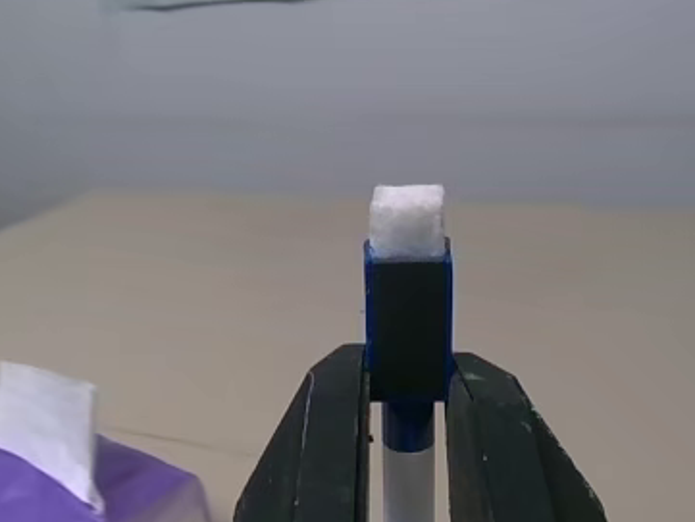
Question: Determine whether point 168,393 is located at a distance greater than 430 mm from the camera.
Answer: Yes.

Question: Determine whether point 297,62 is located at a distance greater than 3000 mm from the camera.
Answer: No.

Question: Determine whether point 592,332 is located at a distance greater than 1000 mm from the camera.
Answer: No.

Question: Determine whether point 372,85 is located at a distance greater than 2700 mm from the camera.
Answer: No.

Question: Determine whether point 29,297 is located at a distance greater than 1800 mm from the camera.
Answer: No.

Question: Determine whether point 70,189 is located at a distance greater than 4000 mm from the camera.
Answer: No.

